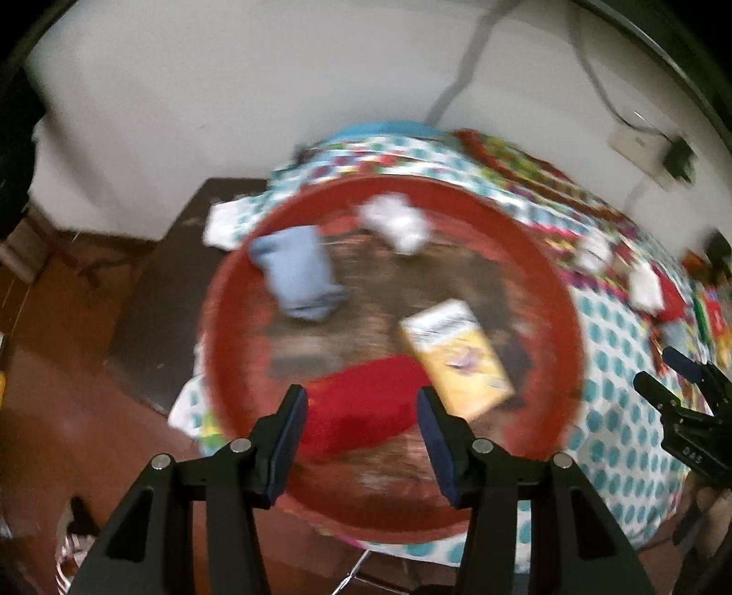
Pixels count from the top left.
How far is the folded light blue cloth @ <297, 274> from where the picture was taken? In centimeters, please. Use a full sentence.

Seen from the camera, the folded light blue cloth @ <297, 274> lies at a depth of 20.5 cm.

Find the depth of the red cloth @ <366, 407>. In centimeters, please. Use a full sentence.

The red cloth @ <366, 407> lies at roughly 16.2 cm from the camera.

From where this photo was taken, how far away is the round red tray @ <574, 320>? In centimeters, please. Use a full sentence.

From the viewpoint of this photo, the round red tray @ <574, 320> is 20.2 cm away.

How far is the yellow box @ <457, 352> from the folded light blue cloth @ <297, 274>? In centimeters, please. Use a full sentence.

The 3D distance between the yellow box @ <457, 352> and the folded light blue cloth @ <297, 274> comes to 13.2 cm.

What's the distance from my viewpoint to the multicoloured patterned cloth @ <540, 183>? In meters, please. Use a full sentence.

From the lens, the multicoloured patterned cloth @ <540, 183> is about 0.337 m away.

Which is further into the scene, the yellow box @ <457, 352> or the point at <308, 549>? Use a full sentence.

In terms of distance to the camera, between the yellow box @ <457, 352> and the point at <308, 549> the larger belongs to the point at <308, 549>.

